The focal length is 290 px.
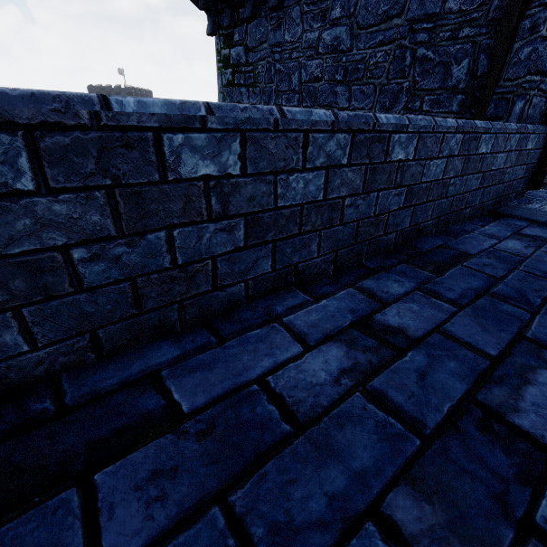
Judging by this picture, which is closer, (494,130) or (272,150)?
(272,150)

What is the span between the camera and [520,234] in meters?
3.02

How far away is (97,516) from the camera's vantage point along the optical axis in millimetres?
796

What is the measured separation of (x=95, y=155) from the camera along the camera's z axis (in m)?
0.99

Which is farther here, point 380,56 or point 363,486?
point 380,56

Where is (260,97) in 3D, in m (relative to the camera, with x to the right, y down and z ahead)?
(-0.32, -4.54, 7.44)

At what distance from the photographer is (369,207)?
81.0 inches

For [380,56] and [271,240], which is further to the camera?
[380,56]

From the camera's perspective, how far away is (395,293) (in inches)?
72.2

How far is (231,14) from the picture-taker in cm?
734

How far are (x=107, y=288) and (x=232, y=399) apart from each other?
669mm

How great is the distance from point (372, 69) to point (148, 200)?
5.47 meters

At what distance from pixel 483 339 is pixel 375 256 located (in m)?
1.05

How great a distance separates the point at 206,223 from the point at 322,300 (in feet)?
2.71

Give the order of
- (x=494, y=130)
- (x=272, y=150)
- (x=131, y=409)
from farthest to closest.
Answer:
(x=494, y=130) > (x=272, y=150) > (x=131, y=409)

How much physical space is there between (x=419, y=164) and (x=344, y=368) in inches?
70.9

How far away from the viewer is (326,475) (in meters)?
0.88

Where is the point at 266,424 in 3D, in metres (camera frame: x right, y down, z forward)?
(-0.02, 0.54, 1.03)

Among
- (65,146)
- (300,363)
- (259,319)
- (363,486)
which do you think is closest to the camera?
(363,486)

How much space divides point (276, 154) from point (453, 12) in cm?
455

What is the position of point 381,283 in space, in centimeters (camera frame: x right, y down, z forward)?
(73, 7, 194)

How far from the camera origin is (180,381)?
1198mm

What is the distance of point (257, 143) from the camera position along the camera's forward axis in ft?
4.37
